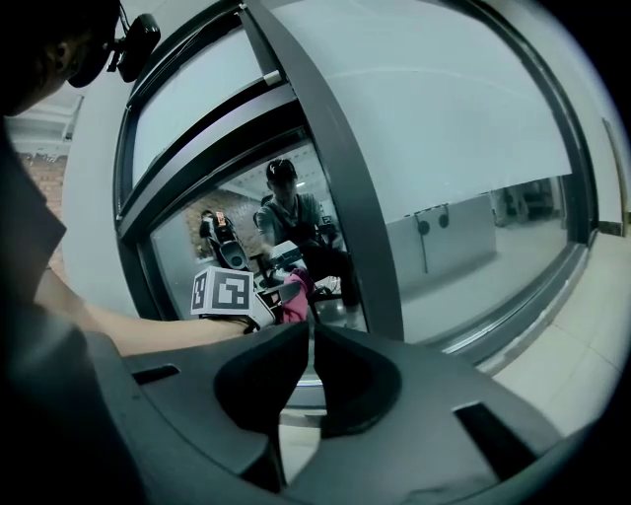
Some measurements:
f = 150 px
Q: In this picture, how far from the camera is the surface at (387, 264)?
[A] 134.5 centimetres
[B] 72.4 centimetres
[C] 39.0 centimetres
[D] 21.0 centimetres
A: D
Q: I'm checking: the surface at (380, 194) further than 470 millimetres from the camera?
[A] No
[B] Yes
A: A
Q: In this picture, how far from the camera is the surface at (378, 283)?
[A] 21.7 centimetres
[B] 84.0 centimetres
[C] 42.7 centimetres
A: A
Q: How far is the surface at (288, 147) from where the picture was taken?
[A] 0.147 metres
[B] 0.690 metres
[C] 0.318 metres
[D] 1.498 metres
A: C
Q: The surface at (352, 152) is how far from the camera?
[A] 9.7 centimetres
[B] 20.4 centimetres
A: B
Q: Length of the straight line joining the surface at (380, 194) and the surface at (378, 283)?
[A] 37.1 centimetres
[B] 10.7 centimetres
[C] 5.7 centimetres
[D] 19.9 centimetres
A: D
